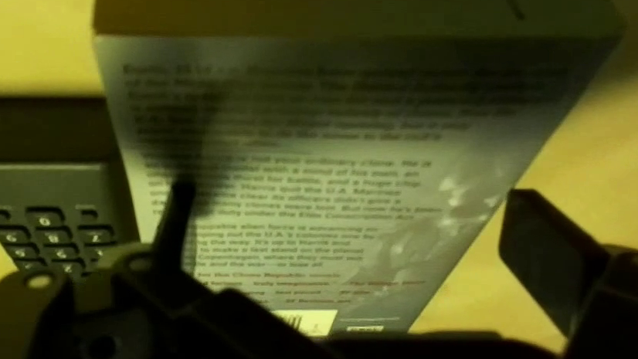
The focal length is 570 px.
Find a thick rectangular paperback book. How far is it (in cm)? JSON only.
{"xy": [348, 83], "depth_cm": 12.1}
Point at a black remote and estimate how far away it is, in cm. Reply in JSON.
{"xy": [26, 149], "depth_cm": 15.8}
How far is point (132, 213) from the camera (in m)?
0.178
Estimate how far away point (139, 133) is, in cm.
13.5
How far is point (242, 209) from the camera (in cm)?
16.2
